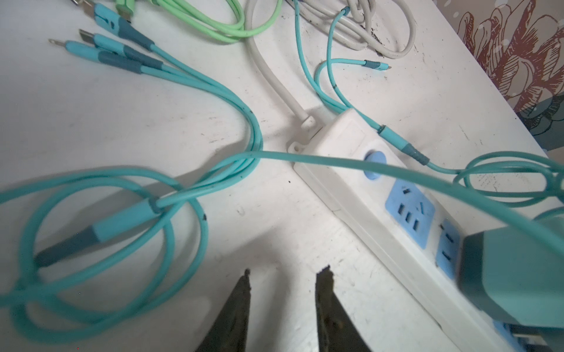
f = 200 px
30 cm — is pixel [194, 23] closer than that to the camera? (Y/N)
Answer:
Y
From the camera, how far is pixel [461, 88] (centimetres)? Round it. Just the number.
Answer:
30
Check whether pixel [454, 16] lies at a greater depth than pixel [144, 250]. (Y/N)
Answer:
Y
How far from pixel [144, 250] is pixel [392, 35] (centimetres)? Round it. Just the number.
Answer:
34
